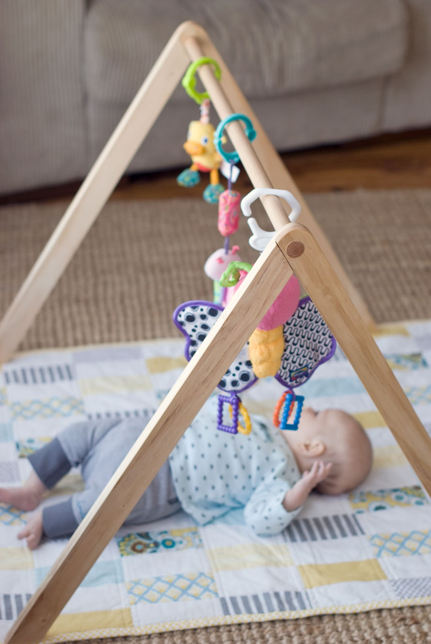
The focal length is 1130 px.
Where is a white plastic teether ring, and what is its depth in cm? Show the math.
Pixel: (275, 192)
Endpoints: (243, 198), (299, 203)
Span in pixels = √((299 − 243)² + (203 − 198)²) = 56 px
Actual span ≈ 7.3 cm
Depth = focal length × actual span ÷ span in pixels = 1130 × 7.3 ÷ 56 = 147.3 cm
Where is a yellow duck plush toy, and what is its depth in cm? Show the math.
Pixel: (202, 160)
Endpoints: (198, 121), (209, 203)
Span in pixels = √((209 − 198)² + (203 − 121)²) = 83 px
Actual span ≈ 13.7 cm
Depth = focal length × actual span ÷ span in pixels = 1130 × 13.7 ÷ 83 = 186.5 cm
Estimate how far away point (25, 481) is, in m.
1.91
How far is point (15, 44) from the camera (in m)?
2.54
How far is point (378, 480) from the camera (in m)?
1.97
